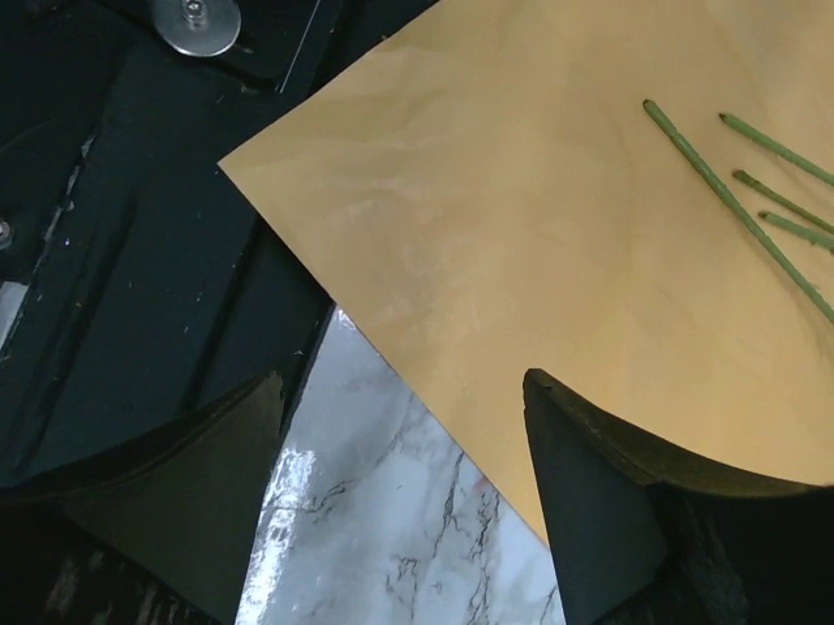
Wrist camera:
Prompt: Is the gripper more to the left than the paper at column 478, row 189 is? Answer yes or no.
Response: Yes.

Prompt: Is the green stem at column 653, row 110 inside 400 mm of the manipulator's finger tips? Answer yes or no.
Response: Yes.

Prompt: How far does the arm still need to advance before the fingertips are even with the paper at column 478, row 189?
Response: The paper at column 478, row 189: 4.3 in.

